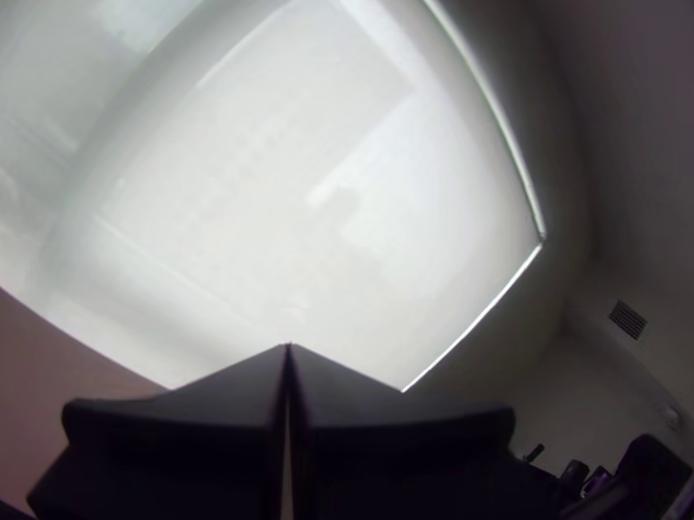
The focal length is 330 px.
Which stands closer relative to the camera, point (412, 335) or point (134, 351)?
point (134, 351)

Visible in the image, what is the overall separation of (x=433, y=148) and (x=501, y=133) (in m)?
0.350

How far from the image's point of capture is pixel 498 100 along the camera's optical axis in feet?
3.128

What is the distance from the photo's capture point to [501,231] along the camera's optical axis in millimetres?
1241

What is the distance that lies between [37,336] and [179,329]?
40.0 centimetres

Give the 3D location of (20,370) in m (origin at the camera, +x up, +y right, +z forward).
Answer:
(-0.212, -0.598, 0.369)

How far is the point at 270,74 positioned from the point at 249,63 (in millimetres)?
58

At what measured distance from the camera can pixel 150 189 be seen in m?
0.643

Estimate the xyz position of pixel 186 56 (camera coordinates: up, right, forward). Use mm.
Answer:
(454, -327, 565)

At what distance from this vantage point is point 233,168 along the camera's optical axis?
720 millimetres

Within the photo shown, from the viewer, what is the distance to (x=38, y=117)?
1.436 feet

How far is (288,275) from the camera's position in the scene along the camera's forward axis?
900 millimetres

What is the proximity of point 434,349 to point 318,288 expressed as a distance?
2.131ft

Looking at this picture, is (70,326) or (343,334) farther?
(343,334)

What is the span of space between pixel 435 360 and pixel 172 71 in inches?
54.73

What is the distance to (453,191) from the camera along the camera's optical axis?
3.438 feet

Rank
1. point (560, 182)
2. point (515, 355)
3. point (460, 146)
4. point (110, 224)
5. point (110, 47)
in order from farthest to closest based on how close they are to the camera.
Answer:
1. point (515, 355)
2. point (560, 182)
3. point (460, 146)
4. point (110, 224)
5. point (110, 47)

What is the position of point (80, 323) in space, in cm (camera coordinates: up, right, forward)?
(-16.8, -69.0, 65.5)

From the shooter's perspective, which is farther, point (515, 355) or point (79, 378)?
point (515, 355)

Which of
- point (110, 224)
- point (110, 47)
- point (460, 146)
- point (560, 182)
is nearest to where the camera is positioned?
point (110, 47)

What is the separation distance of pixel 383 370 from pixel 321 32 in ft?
3.730

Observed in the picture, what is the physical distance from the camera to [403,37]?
30.54 inches

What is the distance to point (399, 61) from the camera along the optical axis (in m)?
0.800
